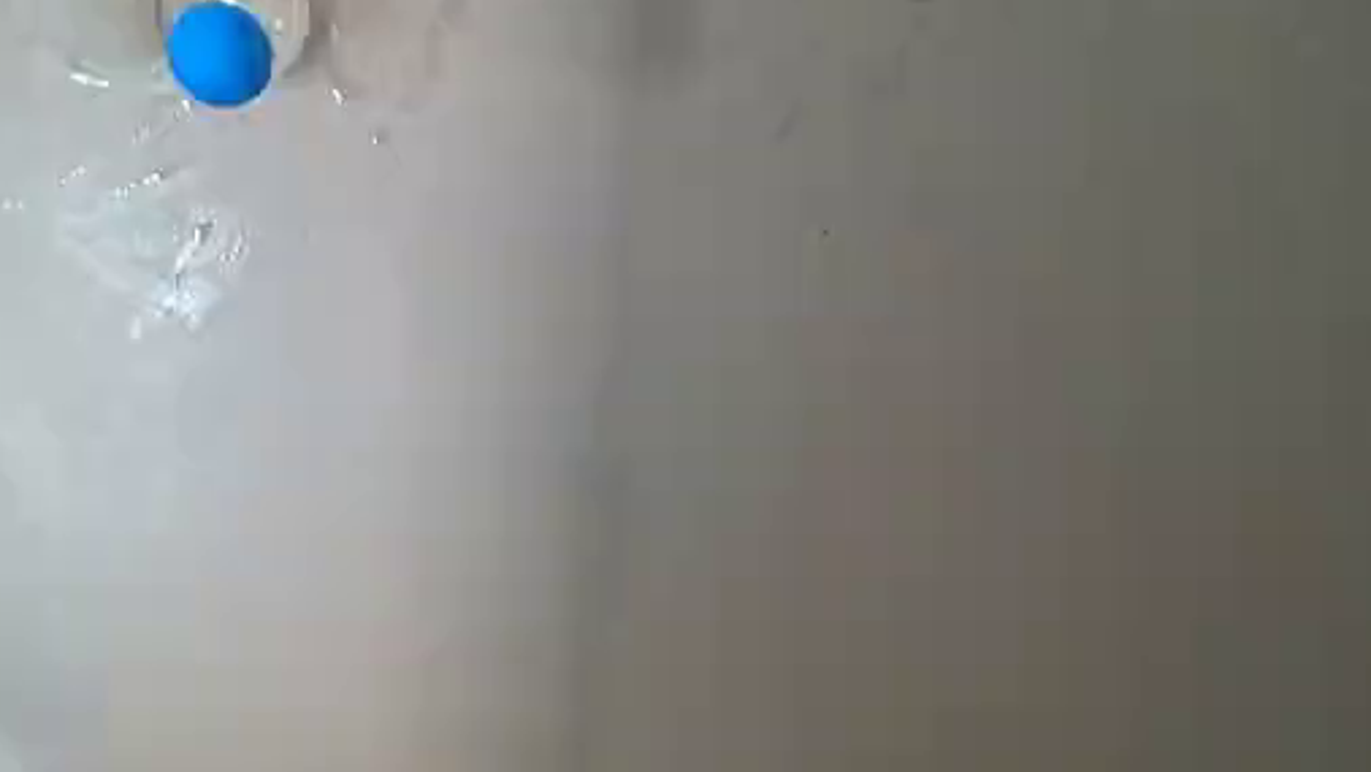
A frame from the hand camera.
Operator: Want the blue ball farther from the image centre? Push it from which side, right or left?
Robot: Right
Operator: Were the photo reflected across its horizontal midline, where would the blue ball end up, right or left?
Robot: Left
